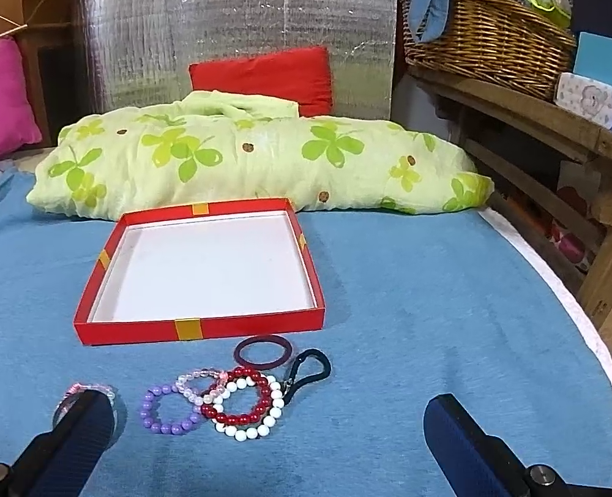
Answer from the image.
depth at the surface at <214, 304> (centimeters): 40.6
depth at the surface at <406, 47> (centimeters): 86.2
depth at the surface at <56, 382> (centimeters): 29.7
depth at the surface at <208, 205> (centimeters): 56.9
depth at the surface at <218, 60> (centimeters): 101.9
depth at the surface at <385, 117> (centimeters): 112.5
